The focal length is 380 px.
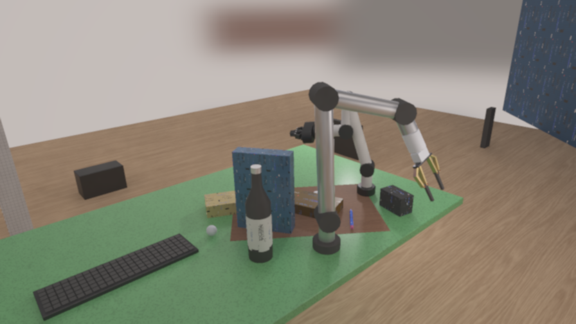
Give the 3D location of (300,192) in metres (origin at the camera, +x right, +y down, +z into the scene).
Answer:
(0.050, 0.121, 1.521)

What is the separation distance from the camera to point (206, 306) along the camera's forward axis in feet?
3.270

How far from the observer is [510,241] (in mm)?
2517

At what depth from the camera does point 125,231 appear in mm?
1351

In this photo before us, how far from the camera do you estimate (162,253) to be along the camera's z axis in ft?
3.916

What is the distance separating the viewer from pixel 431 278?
2187mm

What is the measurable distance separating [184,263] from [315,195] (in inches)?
22.15

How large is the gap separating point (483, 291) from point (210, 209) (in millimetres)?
1584

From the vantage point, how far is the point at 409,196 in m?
1.398

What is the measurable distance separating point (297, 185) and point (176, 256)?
657 mm

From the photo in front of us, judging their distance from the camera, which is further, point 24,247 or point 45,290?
point 24,247

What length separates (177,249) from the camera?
1.215 meters

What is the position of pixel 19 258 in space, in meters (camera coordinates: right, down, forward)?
(-0.847, 0.305, 1.214)

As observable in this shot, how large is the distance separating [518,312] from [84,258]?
1.990 m

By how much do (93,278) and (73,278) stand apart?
0.181ft

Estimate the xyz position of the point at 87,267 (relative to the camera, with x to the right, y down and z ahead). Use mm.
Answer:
(-609, 318, 1166)

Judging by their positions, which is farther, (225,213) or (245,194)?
(225,213)

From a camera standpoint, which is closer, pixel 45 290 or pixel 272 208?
pixel 45 290

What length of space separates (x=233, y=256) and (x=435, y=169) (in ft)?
2.284

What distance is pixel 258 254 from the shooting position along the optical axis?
3.783ft

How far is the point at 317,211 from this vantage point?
1.194 meters
